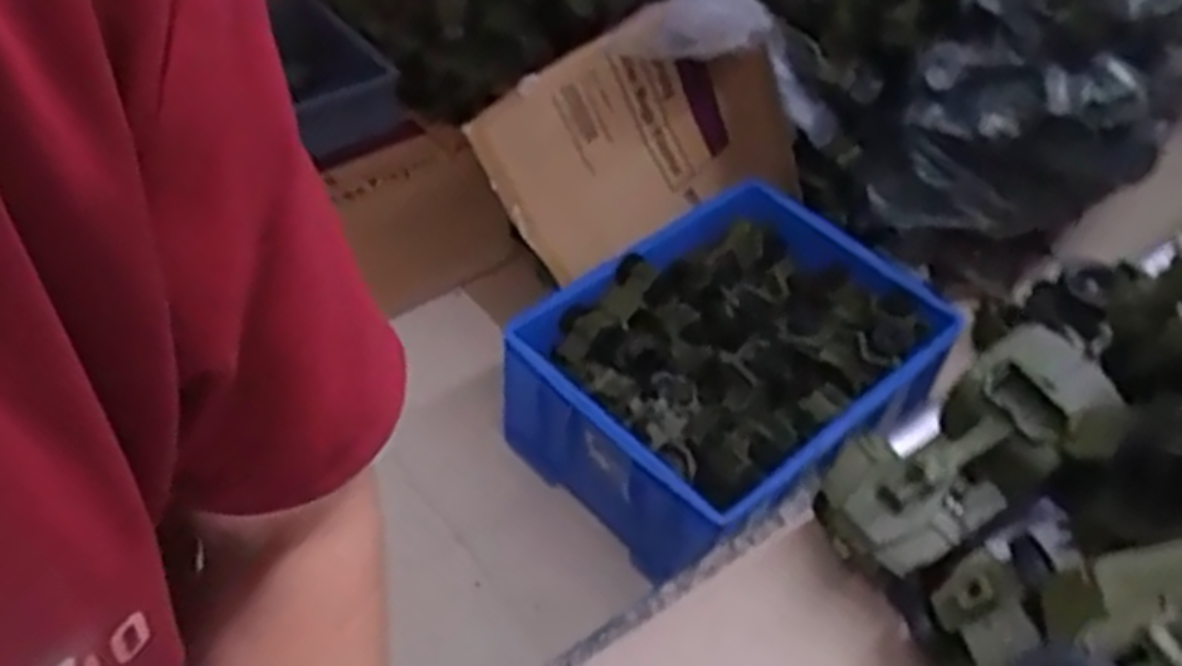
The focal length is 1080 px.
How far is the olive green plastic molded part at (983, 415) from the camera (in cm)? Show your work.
Opposite edges: (834, 533), (1101, 369)
Real size ≈ 18.6 cm
Apparent size = √((1101 − 834)² + (533 − 369)²) = 313 px
Distance = focal length × real size / apparent size = 1080 × 18.6 / 313 = 64.2 cm
